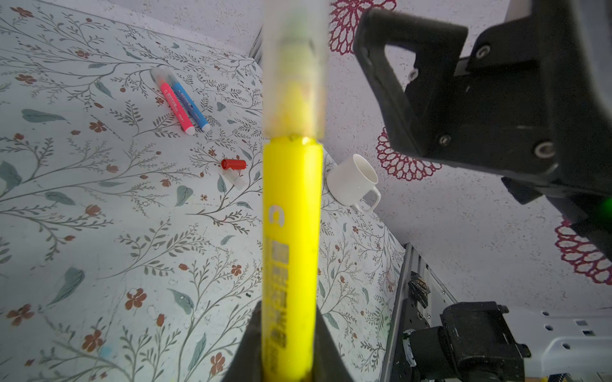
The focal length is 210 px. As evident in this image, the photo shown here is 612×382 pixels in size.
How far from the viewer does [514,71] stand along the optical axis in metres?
0.104

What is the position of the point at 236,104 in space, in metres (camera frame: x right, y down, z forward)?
(-0.115, -0.175, 0.479)

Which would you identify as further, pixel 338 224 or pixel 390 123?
pixel 338 224

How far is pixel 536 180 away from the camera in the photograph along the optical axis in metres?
0.094

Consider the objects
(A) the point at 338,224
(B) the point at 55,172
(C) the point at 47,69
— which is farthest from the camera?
(A) the point at 338,224

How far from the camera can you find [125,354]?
0.175 meters

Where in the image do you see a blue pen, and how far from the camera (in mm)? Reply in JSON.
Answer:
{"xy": [190, 102], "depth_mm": 369}

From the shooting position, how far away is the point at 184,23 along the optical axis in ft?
1.689

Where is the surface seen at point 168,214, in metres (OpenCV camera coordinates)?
(-0.144, 0.028, 0.258)

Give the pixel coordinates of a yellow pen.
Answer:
(291, 231)

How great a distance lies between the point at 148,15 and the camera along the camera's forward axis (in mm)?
456

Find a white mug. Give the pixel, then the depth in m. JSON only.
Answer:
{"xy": [352, 180], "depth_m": 0.474}

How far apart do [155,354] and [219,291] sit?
74mm

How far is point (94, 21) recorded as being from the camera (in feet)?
1.175

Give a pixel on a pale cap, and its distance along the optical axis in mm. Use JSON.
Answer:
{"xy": [236, 180], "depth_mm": 352}

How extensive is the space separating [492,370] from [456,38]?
1.206ft

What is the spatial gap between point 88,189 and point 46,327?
0.119 m

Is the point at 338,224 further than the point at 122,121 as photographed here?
Yes

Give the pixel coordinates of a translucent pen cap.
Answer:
[295,66]

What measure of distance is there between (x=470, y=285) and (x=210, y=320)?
682mm

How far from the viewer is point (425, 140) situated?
128 mm

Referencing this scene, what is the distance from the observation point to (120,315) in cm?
18.6
